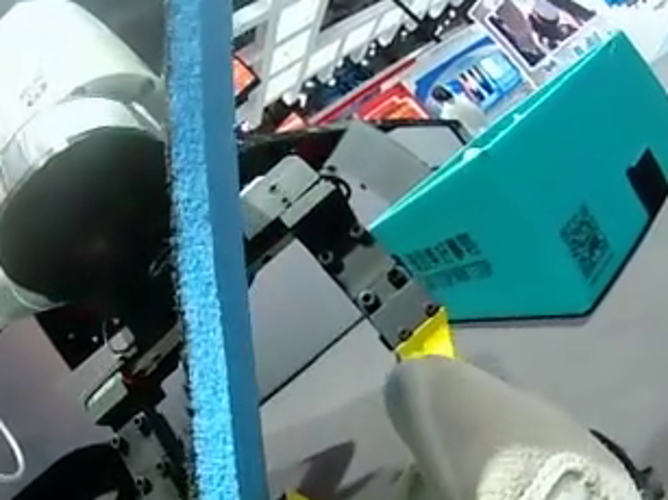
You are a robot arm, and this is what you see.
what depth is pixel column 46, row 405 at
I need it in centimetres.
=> 213.2 centimetres
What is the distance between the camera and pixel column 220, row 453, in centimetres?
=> 5.9 centimetres
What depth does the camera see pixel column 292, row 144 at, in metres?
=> 2.701 metres
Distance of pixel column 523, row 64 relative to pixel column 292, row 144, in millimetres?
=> 5488 millimetres
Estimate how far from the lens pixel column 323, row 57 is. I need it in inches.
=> 295.4 inches
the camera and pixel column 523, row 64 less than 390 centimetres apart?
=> No
